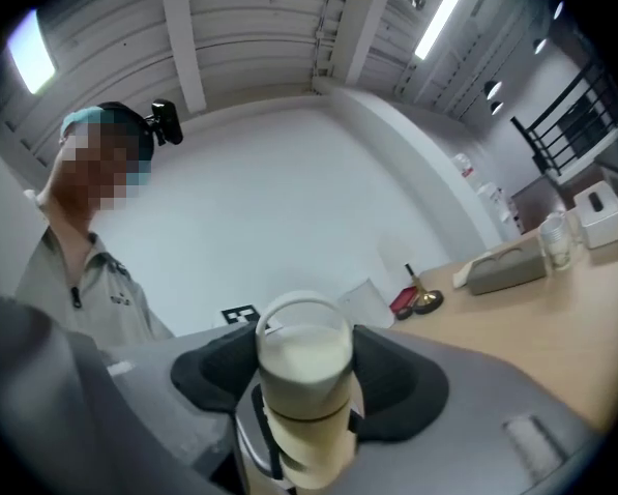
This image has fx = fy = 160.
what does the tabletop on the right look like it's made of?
light wood or wood laminate
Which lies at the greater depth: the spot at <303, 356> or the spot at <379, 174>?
the spot at <379, 174>
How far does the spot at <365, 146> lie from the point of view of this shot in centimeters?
roughly 120.0 cm
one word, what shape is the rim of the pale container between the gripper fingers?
round
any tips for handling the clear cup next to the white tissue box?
grip gently, keep it upright
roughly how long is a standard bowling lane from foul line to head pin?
60 feet, about 18 m
